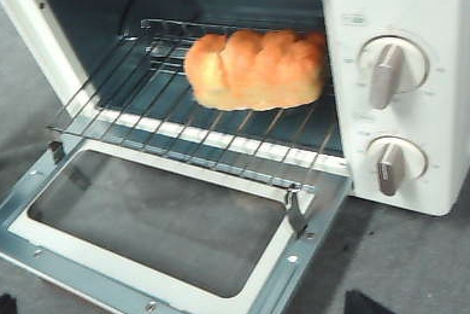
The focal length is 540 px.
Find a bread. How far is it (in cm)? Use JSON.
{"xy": [248, 69], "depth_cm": 39.5}
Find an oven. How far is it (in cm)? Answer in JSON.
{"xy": [171, 210], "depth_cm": 48.7}
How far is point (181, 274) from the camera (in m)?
0.438
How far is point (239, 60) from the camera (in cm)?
39.7
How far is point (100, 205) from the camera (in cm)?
52.1
